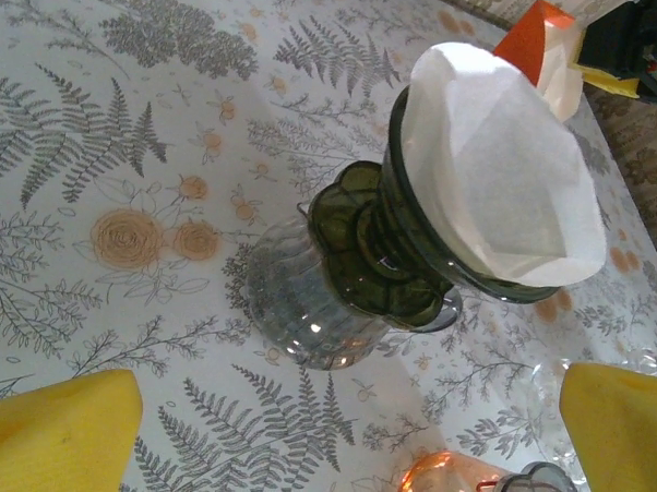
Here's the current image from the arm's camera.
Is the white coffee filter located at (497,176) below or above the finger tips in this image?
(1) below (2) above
(2)
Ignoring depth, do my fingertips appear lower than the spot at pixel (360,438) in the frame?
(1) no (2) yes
(1)
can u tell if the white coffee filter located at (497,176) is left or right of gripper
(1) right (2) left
(1)
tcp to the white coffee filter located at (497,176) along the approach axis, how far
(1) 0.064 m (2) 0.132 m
(2)
